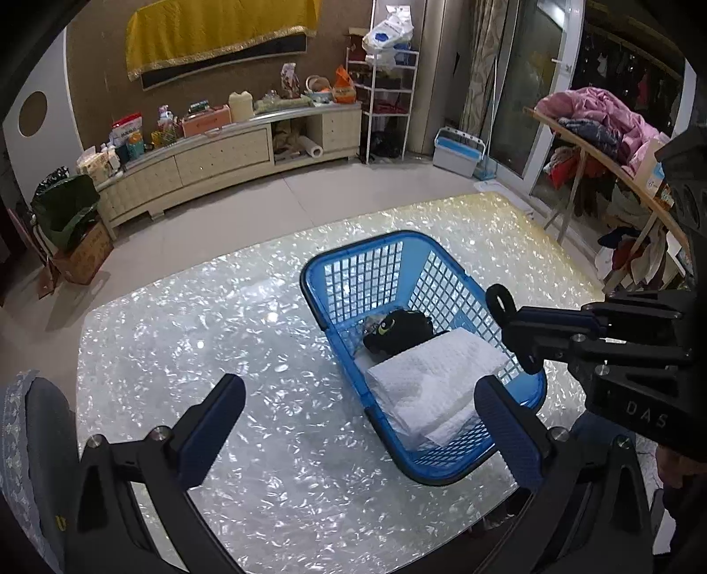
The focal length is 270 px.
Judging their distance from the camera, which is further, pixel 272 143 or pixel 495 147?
pixel 495 147

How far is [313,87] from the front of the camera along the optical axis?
4.245 feet

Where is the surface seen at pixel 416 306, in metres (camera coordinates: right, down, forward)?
(0.086, 0.015, 0.392)

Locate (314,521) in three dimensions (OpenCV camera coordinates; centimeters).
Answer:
(-5.0, 26.3, 23.2)

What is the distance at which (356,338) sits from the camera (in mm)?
384

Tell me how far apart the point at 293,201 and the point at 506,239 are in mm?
1107

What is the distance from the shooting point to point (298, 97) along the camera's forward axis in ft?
4.04

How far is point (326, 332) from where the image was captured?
24.9 cm

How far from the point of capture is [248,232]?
1176 millimetres

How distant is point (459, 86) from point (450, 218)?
170.7 cm

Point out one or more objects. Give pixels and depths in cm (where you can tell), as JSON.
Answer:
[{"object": "blue-white box", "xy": [458, 148], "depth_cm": 160.7}, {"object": "glittery white table", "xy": [199, 336], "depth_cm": 37.2}, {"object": "hair tie", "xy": [492, 294]}, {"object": "folded white towel", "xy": [433, 375], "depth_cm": 25.2}, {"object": "wire shelf rack", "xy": [389, 92]}, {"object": "long cream cabinet", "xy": [221, 155], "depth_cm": 120.4}]

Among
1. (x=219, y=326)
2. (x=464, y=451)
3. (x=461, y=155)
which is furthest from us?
(x=461, y=155)

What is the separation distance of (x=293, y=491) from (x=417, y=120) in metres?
2.04

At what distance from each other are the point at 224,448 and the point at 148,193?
1499 mm

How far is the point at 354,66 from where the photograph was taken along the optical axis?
4.240 feet

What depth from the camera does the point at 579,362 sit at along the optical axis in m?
0.11

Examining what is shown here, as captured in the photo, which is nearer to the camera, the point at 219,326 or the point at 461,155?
the point at 219,326

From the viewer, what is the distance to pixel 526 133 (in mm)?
1474
